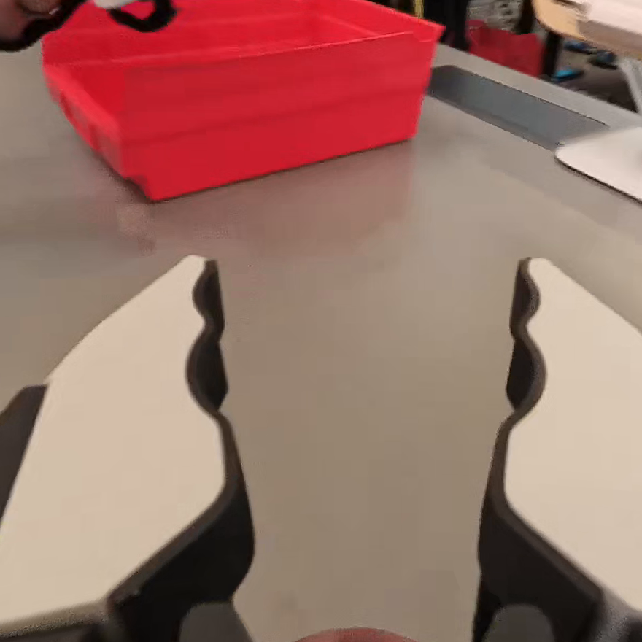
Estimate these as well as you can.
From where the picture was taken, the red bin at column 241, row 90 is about 438 millimeters away.
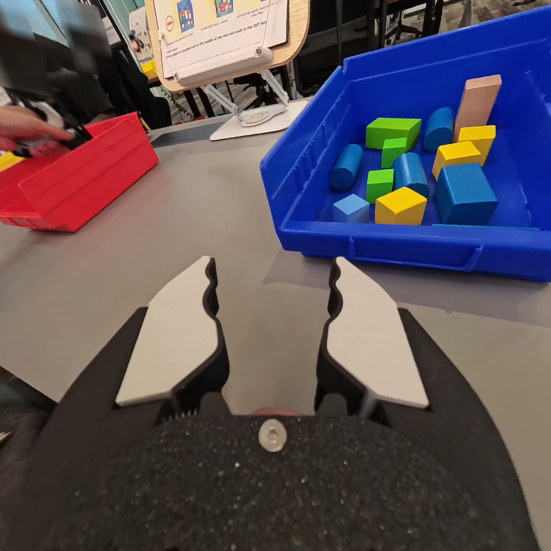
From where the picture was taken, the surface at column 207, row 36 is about 422 millimeters away.
